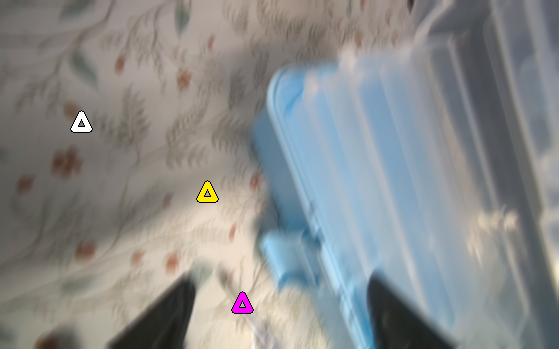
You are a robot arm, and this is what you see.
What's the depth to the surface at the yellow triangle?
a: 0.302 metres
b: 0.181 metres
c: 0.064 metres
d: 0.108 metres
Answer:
b: 0.181 metres
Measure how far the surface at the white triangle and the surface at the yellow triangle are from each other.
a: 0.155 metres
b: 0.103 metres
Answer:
b: 0.103 metres
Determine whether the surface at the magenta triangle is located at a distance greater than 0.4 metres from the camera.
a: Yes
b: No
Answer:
b: No
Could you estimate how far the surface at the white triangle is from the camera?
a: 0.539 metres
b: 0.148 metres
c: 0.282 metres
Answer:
b: 0.148 metres
